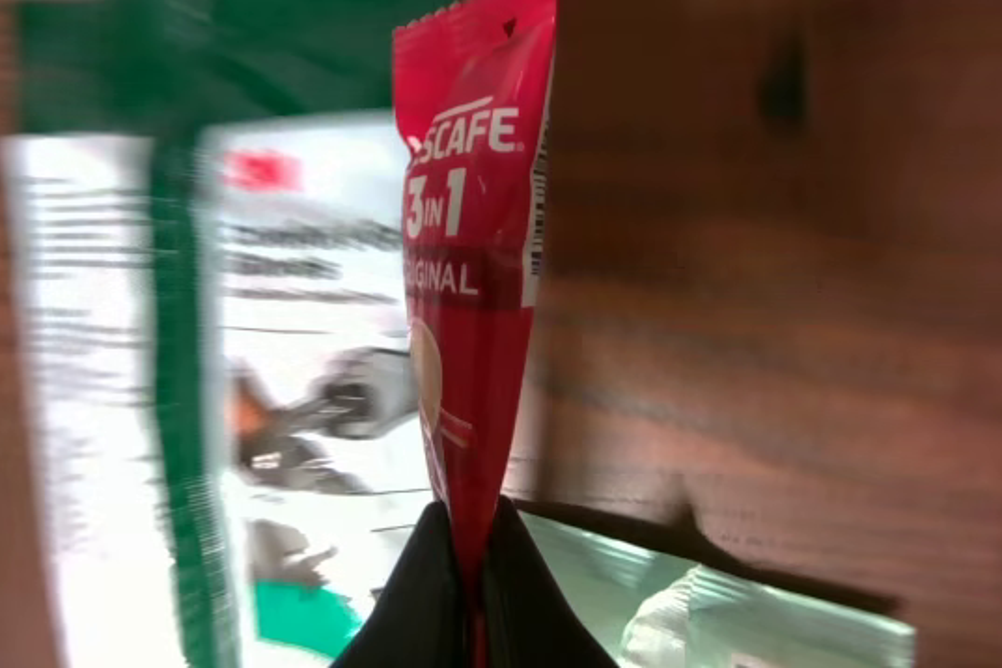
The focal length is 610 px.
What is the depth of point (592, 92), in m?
0.131
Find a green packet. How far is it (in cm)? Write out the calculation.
Position in the image: (721, 622)
Edge pixels: (637, 616), (881, 616)
Size in pixels = 881 - 637 = 244 px
Actual size ≈ 5.2 cm
Distance from the camera = focal length * actual size / size in pixels = 610 * 5.2 / 244 = 13.0 cm
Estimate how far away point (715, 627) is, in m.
0.126
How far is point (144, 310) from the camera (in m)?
0.153
